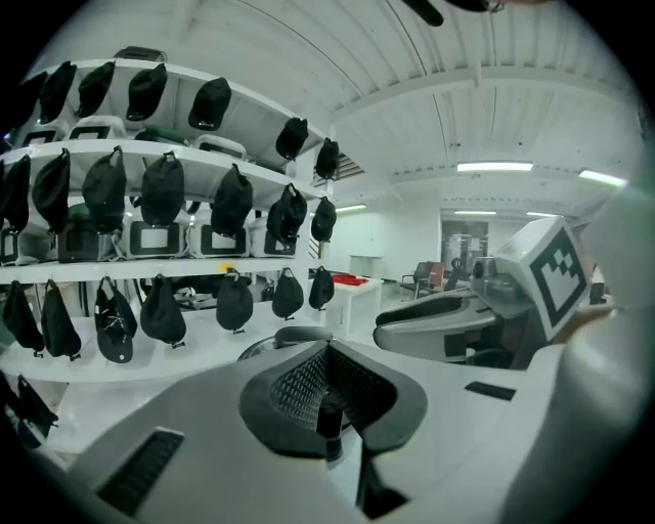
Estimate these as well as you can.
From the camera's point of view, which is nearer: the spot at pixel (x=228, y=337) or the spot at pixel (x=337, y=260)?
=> The spot at pixel (x=228, y=337)
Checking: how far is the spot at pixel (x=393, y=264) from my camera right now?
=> 4.182 m
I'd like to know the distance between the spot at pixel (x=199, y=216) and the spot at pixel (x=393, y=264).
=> 4.396 m
